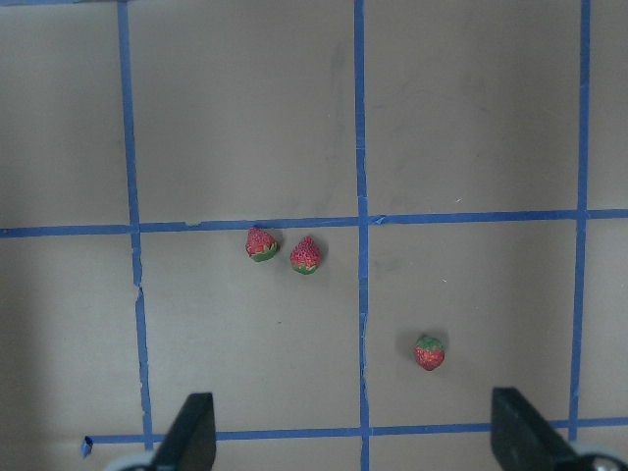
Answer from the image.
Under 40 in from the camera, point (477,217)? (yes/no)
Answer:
Yes.
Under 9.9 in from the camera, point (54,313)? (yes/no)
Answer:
No.
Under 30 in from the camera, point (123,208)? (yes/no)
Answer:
Yes.
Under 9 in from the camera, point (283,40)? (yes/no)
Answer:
No.
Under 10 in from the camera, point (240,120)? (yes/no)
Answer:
No.
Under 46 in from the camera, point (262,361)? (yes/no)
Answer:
Yes.
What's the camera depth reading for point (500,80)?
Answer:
~18.6 in.
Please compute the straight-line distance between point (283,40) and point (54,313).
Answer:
~15.0 in.
